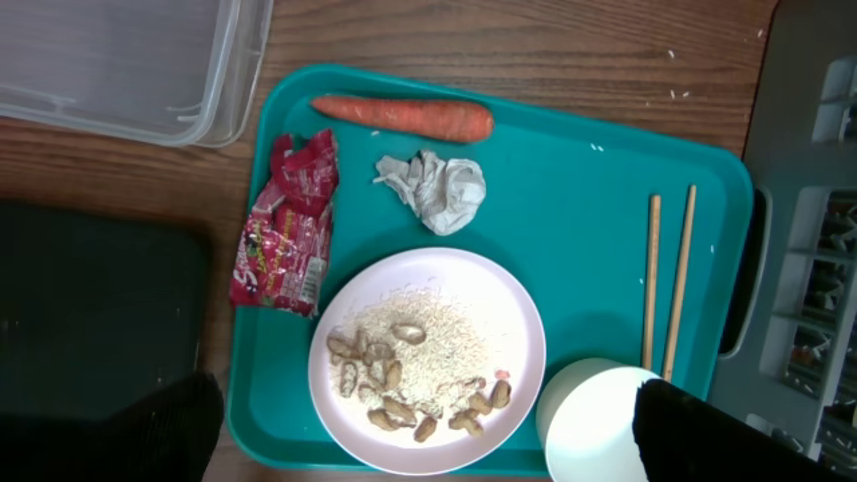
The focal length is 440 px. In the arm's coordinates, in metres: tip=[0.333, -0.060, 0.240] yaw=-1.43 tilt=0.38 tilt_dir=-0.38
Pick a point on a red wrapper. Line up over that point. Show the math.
Red wrapper: at (284, 245)
Where the gripper would land: (364, 246)
Error right in the image ≈ -0.056 m
Error up in the image ≈ 0.004 m
Image right, in the arm's axes = (cos(yaw), sin(yaw)) = (cos(-1.43), sin(-1.43)) = (0.140, -0.990)
Image up, in the arm's axes = (-sin(yaw), cos(yaw)) = (0.990, 0.140)
Move = error right × image right + error up × image up = -0.056 × (0.140, -0.990) + 0.004 × (0.990, 0.140) = (-0.004, 0.056) m
Goal = tip + move = (0.333, -0.060) + (-0.004, 0.056) = (0.329, -0.004) m
Distance to move = √((-0.004)² + 0.056²) = 0.056 m
Lined up already (within 0.02 m)? 0.056 ≥ 0.02, so no
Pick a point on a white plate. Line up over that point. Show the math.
White plate: at (469, 279)
Where the gripper would land: (364, 246)
Error right in the image ≈ 0.080 m
Error up in the image ≈ -0.026 m
Image right, in the arm's axes = (cos(yaw), sin(yaw)) = (cos(-1.43), sin(-1.43)) = (0.140, -0.990)
Image up, in the arm's axes = (-sin(yaw), cos(yaw)) = (0.990, 0.140)
Move = error right × image right + error up × image up = 0.080 × (0.140, -0.990) + (-0.026) × (0.990, 0.140) = (-0.015, -0.083) m
Goal = tip + move = (0.333, -0.060) + (-0.015, -0.083) = (0.318, -0.143) m
Distance to move = √((-0.015)² + (-0.083)²) = 0.084 m
Lined up already (within 0.02 m)? 0.084 ≥ 0.02, so no
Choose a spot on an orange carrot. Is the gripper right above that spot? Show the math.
Orange carrot: at (457, 121)
Where the gripper would land: (364, 246)
Error right in the image ≈ 0.063 m
Error up in the image ≈ 0.091 m
Image right, in the arm's axes = (cos(yaw), sin(yaw)) = (cos(-1.43), sin(-1.43)) = (0.140, -0.990)
Image up, in the arm's axes = (-sin(yaw), cos(yaw)) = (0.990, 0.140)
Move = error right × image right + error up × image up = 0.063 × (0.140, -0.990) + 0.091 × (0.990, 0.140) = (0.099, -0.050) m
Goal = tip + move = (0.333, -0.060) + (0.099, -0.050) = (0.432, -0.110) m
Distance to move = √(0.099² + (-0.050)²) = 0.111 m
Lined up (within 0.02 m)? 0.111 ≥ 0.02, so no
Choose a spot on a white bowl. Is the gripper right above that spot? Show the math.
White bowl: at (608, 453)
Where the gripper would land: (364, 246)
Error right in the image ≈ 0.213 m
Error up in the image ≈ -0.190 m
Image right, in the arm's axes = (cos(yaw), sin(yaw)) = (cos(-1.43), sin(-1.43)) = (0.140, -0.990)
Image up, in the arm's axes = (-sin(yaw), cos(yaw)) = (0.990, 0.140)
Move = error right × image right + error up × image up = 0.213 × (0.140, -0.990) + (-0.190) × (0.990, 0.140) = (-0.158, -0.237) m
Goal = tip + move = (0.333, -0.060) + (-0.158, -0.237) = (0.175, -0.297) m
Distance to move = √((-0.158)² + (-0.237)²) = 0.285 m
Lined up (within 0.02 m)? 0.285 ≥ 0.02, so no
